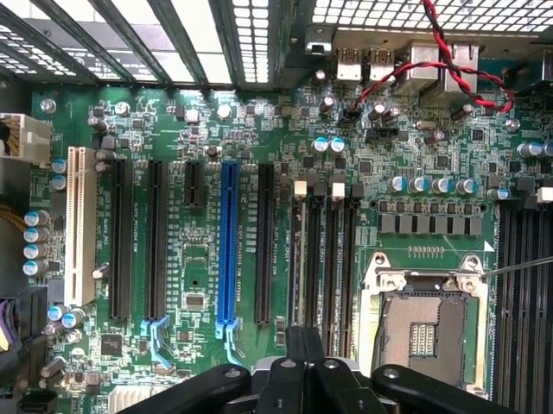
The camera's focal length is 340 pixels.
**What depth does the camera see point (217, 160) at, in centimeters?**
19.7 cm, roughly.

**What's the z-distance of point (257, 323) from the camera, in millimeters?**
Roughly 191 mm.

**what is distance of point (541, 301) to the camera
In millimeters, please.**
About 202 mm.

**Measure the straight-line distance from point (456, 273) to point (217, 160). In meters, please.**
Around 0.154 m.

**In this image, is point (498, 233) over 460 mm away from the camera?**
No.

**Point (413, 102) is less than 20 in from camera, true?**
Yes.

